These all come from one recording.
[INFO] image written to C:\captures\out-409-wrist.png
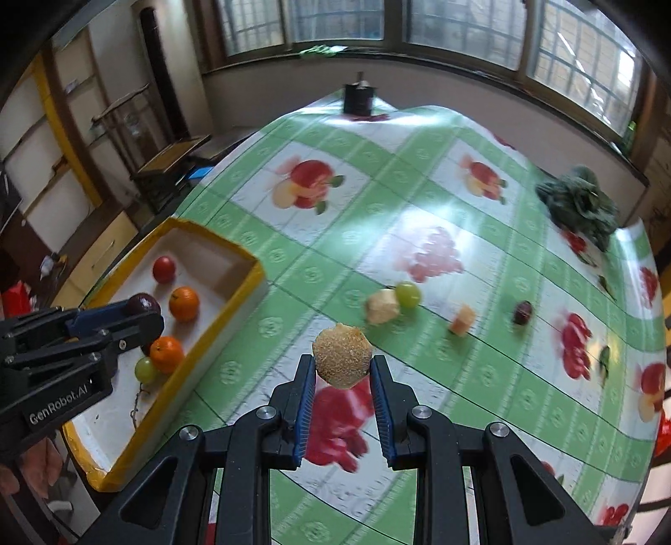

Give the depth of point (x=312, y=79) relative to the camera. 1021 millimeters
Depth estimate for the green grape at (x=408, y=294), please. 229 millimeters
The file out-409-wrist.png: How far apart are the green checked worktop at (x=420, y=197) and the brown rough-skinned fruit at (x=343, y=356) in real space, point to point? 284 millimeters
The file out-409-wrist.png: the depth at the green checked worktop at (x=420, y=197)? 322 millimeters
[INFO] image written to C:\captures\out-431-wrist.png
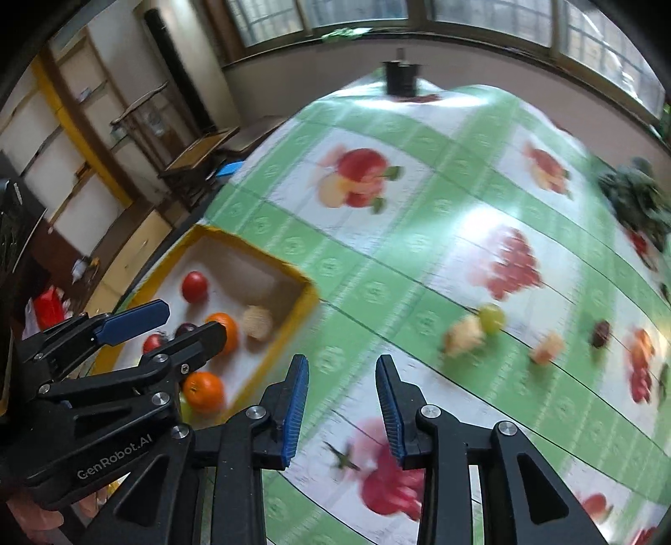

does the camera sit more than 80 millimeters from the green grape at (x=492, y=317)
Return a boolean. True
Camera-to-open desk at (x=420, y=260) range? 228 millimeters
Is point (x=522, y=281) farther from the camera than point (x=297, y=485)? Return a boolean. True
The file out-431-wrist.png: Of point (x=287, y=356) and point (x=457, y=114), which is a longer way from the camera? Point (x=457, y=114)
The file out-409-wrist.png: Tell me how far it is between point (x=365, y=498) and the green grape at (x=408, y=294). 181 millimeters
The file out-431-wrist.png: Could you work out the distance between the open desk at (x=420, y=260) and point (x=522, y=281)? 103 millimeters
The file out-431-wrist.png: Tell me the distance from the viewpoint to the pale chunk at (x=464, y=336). 161 millimeters
